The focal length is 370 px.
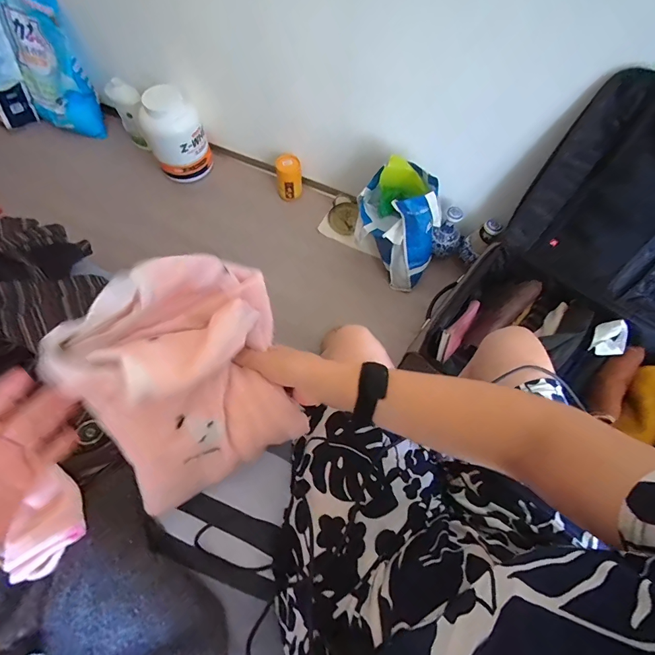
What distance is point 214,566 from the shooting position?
0.449m

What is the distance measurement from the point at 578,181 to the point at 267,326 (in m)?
0.878

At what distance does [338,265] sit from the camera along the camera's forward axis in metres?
1.222

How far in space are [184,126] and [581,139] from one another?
3.628 ft

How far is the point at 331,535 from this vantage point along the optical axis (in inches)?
16.12

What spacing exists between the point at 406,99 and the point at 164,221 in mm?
957

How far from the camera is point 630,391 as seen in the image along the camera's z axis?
895mm

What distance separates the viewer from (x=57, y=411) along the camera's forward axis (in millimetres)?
362

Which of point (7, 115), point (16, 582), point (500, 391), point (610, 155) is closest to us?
point (500, 391)

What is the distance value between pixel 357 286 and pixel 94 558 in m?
0.973

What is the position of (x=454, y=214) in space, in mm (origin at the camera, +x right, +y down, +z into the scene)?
(378, -335, 1092)

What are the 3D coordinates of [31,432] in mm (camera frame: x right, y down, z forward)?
(-279, 99, 346)

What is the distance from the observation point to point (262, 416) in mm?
418

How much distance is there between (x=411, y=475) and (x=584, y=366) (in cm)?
72.0

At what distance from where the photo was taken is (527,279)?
1020 millimetres

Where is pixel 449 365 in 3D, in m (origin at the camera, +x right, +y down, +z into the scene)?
(0.346, 0.108, 1.043)

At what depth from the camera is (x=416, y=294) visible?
1.162m

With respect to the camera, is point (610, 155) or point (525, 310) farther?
point (525, 310)

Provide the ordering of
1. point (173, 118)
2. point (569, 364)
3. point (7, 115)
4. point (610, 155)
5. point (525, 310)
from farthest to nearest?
point (7, 115) > point (173, 118) > point (525, 310) > point (569, 364) > point (610, 155)

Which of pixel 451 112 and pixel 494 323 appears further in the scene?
pixel 451 112

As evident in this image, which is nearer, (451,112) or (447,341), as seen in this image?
(447,341)

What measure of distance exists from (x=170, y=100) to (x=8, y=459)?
1152mm

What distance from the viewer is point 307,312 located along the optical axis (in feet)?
4.185
